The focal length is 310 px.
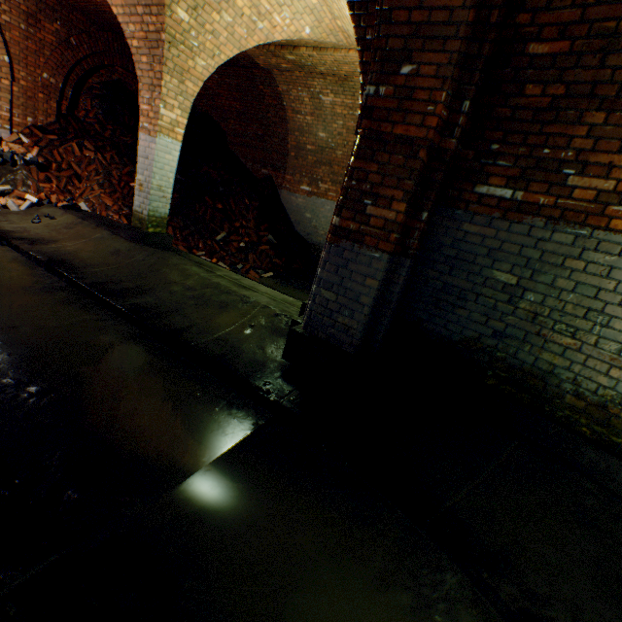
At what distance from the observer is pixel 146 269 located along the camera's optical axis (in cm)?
494

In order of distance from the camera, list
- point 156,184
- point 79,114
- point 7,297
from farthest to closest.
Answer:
1. point 79,114
2. point 156,184
3. point 7,297

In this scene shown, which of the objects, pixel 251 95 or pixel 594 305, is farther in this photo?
pixel 251 95

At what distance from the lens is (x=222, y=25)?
479 centimetres

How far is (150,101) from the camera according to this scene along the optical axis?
507 cm

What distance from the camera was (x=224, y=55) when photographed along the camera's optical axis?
205 inches

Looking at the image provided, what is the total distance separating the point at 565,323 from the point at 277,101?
884 centimetres

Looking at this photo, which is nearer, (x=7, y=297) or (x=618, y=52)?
(x=618, y=52)

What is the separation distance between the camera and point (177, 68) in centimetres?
488

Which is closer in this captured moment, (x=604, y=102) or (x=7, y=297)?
(x=604, y=102)

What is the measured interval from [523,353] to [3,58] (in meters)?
11.2

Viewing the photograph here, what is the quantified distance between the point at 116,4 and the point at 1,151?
14.2 ft

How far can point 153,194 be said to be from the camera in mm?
5488

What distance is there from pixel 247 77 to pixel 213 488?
32.1 feet

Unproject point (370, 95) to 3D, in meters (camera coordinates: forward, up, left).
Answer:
(2.81, 1.94, -0.54)

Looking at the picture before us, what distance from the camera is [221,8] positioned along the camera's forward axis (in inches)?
180

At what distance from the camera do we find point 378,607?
1.64m

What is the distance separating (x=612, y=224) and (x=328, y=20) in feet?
17.3

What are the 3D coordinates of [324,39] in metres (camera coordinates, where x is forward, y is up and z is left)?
(5.53, 4.83, -0.23)

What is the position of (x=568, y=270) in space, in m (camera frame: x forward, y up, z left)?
(2.74, 0.35, -2.26)

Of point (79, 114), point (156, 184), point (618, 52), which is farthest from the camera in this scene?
point (79, 114)

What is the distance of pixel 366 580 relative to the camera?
176cm

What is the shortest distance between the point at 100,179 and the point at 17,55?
2.94 metres
